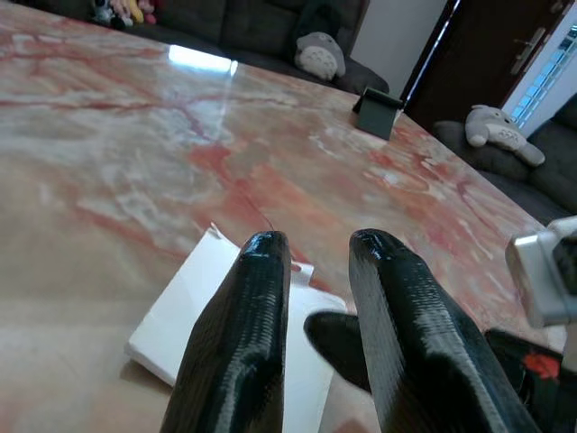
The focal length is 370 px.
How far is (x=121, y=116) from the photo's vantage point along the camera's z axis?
40.1 cm

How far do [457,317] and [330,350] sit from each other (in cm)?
12.0

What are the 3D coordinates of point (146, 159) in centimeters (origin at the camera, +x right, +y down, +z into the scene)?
(-14.2, -5.7, 35.0)

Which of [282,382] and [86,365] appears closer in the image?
[282,382]

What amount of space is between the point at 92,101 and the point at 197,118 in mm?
118

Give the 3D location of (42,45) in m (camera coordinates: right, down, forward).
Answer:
(-0.341, -0.235, 0.491)

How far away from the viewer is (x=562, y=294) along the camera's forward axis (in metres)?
0.154

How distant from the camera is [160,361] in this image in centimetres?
19.0

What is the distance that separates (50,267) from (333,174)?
1.068ft

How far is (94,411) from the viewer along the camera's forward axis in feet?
0.556

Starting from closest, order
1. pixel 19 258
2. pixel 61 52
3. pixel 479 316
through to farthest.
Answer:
pixel 19 258 → pixel 479 316 → pixel 61 52

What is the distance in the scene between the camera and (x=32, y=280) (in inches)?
8.32

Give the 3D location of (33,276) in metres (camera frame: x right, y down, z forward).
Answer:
(-0.153, 0.033, 0.214)

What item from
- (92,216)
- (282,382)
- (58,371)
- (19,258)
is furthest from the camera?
(92,216)

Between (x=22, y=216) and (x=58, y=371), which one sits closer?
(x=58, y=371)

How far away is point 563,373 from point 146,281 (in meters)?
0.224

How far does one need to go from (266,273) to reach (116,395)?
15.2cm

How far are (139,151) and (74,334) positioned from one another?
0.210m

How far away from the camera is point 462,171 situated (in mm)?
678

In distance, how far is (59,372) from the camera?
0.178m

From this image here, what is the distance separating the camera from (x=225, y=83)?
2.017 feet

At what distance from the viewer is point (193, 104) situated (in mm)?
495

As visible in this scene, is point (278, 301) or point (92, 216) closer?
point (278, 301)
